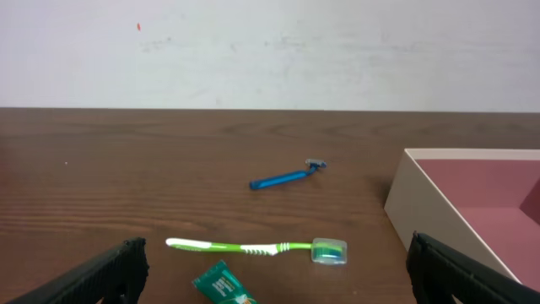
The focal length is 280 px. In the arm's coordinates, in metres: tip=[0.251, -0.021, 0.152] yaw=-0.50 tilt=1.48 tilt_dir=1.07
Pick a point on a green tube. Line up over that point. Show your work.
Green tube: pixel (218, 284)
Where the gripper would land: below the picture
Offset right in the picture ≈ -0.039 m
Offset up in the picture ≈ 0.087 m
Picture right, in the arm's axes = (cos(yaw), sin(yaw)) = (cos(-0.50), sin(-0.50)) = (0.878, -0.479)
Picture up, in the arm's axes = (-sin(yaw), cos(yaw)) = (0.479, 0.878)
Move = offset right × picture right + offset up × picture up = -0.039 × (0.878, -0.479) + 0.087 × (0.479, 0.878) = (0.007, 0.095) m
Target = tip + move = (0.251, -0.021) + (0.007, 0.095) = (0.258, 0.074) m
Length of the move = √(0.007² + 0.095²) = 0.095 m
Already lined up (within 0.02 m)? 0.095 ≥ 0.02, so no
